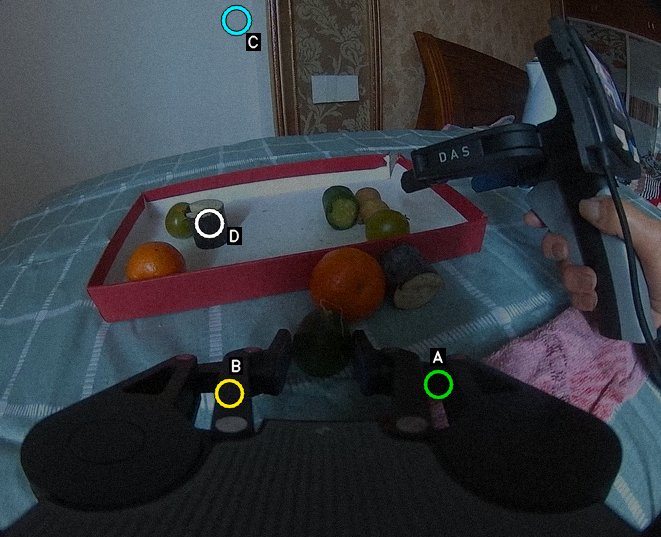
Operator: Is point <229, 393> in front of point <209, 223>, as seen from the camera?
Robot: yes
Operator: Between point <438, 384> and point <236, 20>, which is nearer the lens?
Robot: point <438, 384>
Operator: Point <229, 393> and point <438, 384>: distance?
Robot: 65mm
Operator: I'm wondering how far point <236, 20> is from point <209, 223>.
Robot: 786mm
